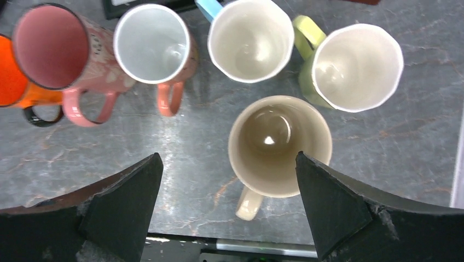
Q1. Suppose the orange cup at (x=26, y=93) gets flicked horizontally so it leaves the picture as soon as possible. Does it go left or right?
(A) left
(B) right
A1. (A)

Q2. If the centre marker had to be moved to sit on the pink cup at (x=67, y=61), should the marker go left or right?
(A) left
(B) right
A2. (A)

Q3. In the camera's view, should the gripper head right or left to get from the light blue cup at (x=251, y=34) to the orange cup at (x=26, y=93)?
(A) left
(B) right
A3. (A)

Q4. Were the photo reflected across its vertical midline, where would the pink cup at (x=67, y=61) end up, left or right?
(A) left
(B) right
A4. (B)

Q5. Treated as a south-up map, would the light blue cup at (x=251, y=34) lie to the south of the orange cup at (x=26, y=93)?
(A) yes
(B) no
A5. (A)

